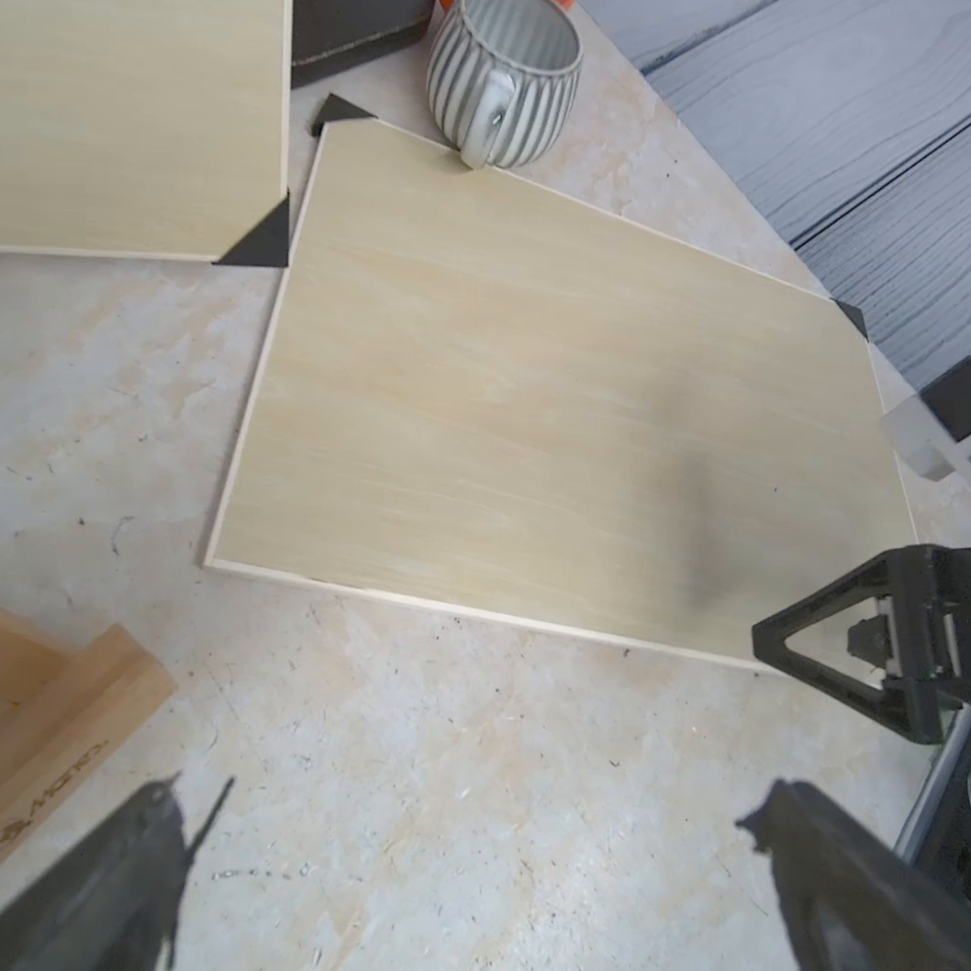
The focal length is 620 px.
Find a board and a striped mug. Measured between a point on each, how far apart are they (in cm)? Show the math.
Board: at (563, 422), depth ≈ 36.7 cm
Striped mug: at (503, 70), depth ≈ 36.5 cm
Difference in the image plane ≈ 19.9 cm
Depth difference = 36.7 - 36.5 = 0.2 cm
Straight-line distance = sqrt(difference in the image plane^2 + depth difference^2) = sqrt(19.9^2 + 0.2^2) = 19.9 cm
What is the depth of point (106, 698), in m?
0.19
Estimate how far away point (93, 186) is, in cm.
23.7
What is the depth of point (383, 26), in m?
0.43
